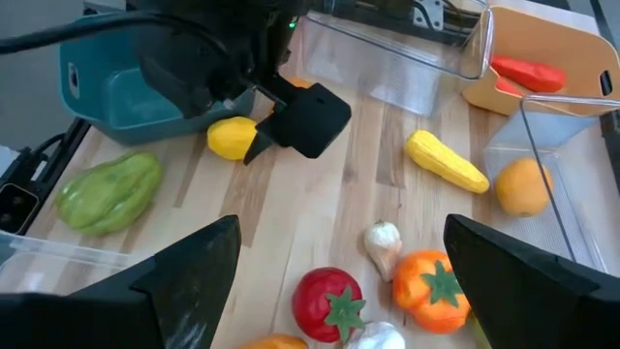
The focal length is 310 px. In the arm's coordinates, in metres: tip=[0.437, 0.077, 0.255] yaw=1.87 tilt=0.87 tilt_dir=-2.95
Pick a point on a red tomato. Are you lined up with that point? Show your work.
Red tomato: pixel (324, 297)
Where the gripper would land if it went straight down: (298, 304)
Gap right in the image ≈ 0.022 m
Gap up in the image ≈ 0.006 m
Image right, in the arm's axes = (cos(yaw), sin(yaw)) = (cos(1.87), sin(1.87)) = (-0.295, 0.956)
Image up, in the arm's axes = (-sin(yaw), cos(yaw)) = (-0.956, -0.295)
Move = gap right × image right + gap up × image up = 0.022 × (-0.295, 0.956) + 0.006 × (-0.956, -0.295) = (-0.012, 0.019) m
Goal = tip + move = (0.437, 0.077) + (-0.012, 0.019) = (0.425, 0.096) m
Length of the move = √((-0.012)² + 0.019²) = 0.022 m
Lined up (within 0.02 m)? 0.022 ≥ 0.02, so no
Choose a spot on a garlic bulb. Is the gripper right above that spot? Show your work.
Garlic bulb: pixel (382, 237)
Where the gripper would land if it went straight down: (298, 304)
Gap right in the image ≈ 0.089 m
Gap up in the image ≈ 0.072 m
Image right, in the arm's axes = (cos(yaw), sin(yaw)) = (cos(1.87), sin(1.87)) = (-0.295, 0.956)
Image up, in the arm's axes = (-sin(yaw), cos(yaw)) = (-0.956, -0.295)
Move = gap right × image right + gap up × image up = 0.089 × (-0.295, 0.956) + 0.072 × (-0.956, -0.295) = (-0.095, 0.064) m
Goal = tip + move = (0.437, 0.077) + (-0.095, 0.064) = (0.342, 0.141) m
Length of the move = √((-0.095)² + 0.064²) = 0.115 m
Lined up (within 0.02 m)? 0.115 ≥ 0.02, so no
